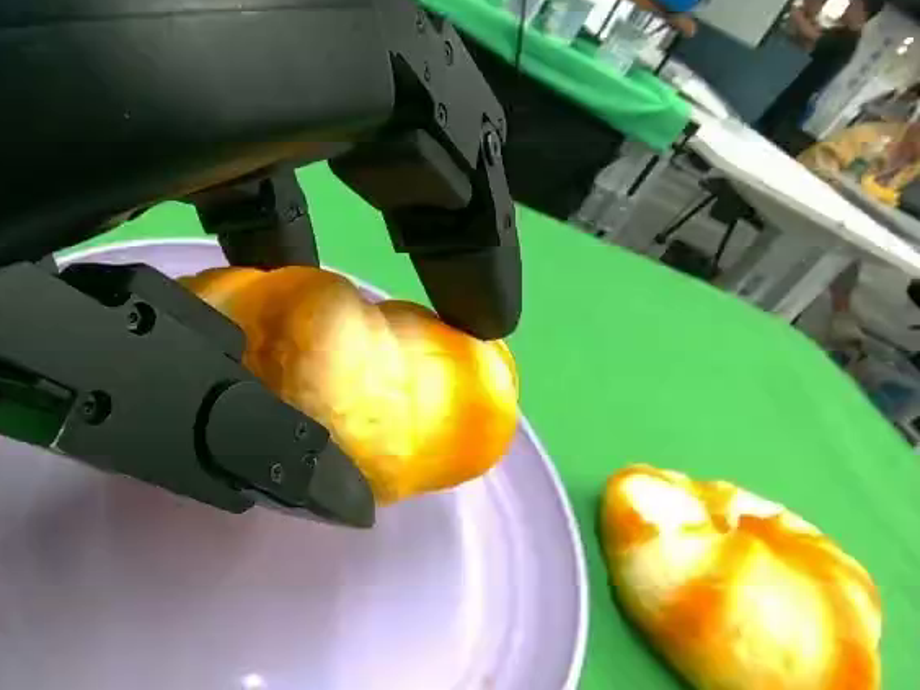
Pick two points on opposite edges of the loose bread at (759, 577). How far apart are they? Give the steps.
Real size ~ 9.2 cm
Endpoints: (609, 577), (870, 577)
Size in pixels = 870 - 609 = 261 px
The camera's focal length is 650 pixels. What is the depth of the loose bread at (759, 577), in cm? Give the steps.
Distance = focal length * real size / size in pixels = 650 * 9.2 / 261 = 22.9 cm
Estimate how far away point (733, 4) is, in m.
1.118
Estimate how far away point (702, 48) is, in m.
1.443
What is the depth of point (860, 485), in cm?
39.8
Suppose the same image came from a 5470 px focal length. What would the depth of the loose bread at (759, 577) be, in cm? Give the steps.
Distance = focal length * real size / size in pixels = 5470 * 9.2 / 261 = 192.8 cm
